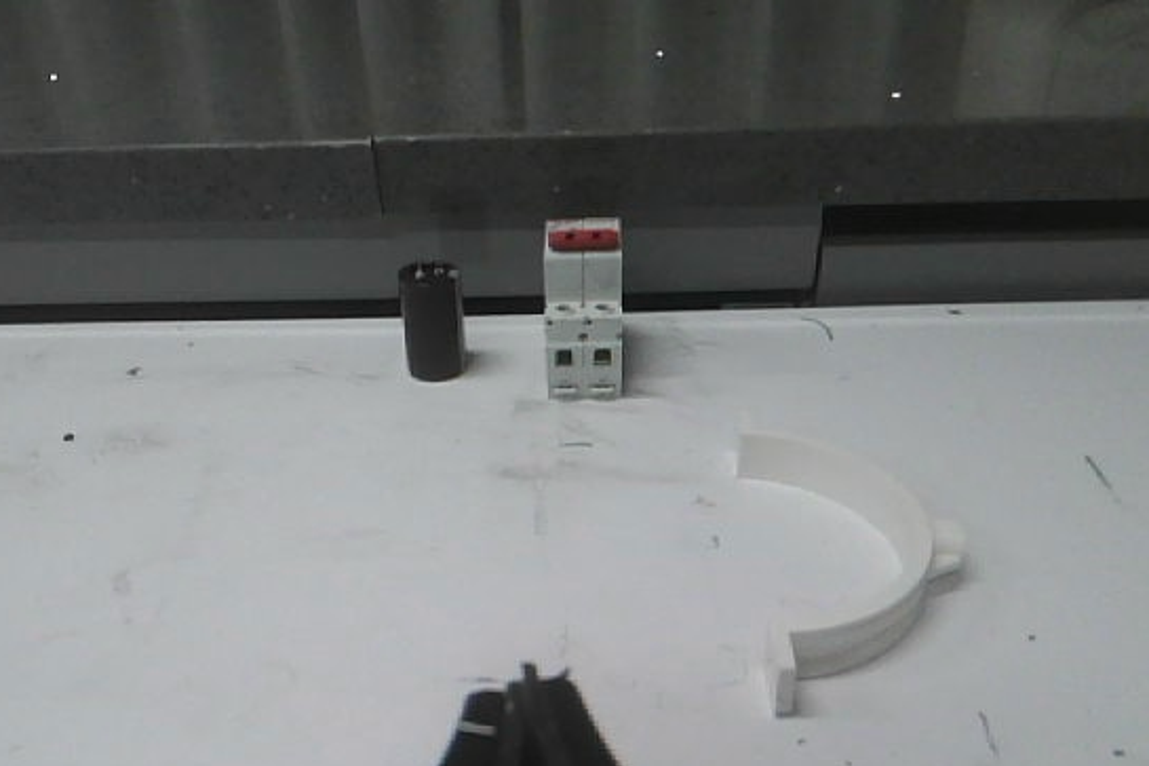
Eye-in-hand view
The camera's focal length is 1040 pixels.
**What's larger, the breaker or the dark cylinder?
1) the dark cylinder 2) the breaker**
2) the breaker

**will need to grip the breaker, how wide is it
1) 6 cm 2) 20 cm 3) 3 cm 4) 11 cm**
3) 3 cm

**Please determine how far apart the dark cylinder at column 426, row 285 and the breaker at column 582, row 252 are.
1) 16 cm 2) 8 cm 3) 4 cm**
2) 8 cm

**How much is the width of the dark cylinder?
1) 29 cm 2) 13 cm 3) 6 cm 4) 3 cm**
4) 3 cm

